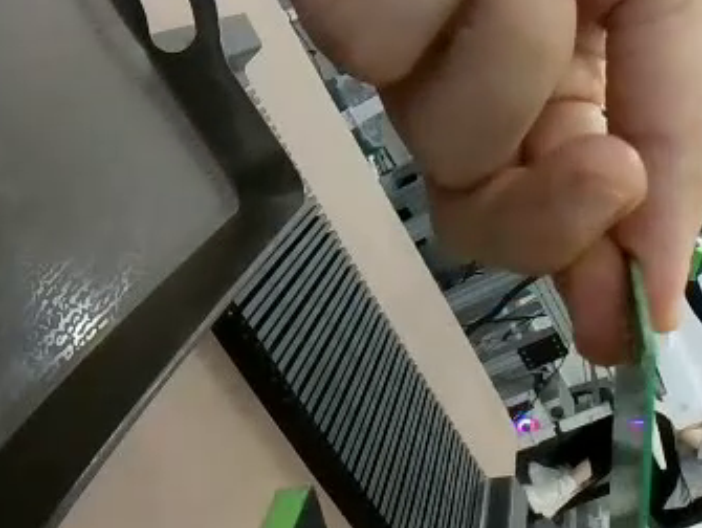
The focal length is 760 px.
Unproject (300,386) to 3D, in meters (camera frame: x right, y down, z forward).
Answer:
(-0.032, 0.075, 0.461)

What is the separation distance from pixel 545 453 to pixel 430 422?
101.52 inches

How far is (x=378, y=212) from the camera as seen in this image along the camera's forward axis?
74.1 cm

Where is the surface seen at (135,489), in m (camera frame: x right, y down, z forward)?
(-0.102, 0.103, 0.334)

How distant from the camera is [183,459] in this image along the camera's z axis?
1.215ft

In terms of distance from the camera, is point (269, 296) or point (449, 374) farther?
point (449, 374)

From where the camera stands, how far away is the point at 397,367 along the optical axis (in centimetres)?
59.9

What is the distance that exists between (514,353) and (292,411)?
83.82 inches

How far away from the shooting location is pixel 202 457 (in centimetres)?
38.5

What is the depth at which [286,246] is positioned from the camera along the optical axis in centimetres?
52.2

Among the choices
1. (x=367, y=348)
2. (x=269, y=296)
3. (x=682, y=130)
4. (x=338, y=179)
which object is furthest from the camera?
(x=338, y=179)

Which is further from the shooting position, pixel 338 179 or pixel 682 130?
pixel 338 179

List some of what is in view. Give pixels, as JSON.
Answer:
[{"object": "PCB", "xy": [631, 495]}]

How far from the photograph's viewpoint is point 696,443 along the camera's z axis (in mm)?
2725

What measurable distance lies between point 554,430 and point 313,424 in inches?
95.52

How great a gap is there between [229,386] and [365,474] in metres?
0.115

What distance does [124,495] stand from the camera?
0.325 m

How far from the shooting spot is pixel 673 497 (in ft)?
9.659
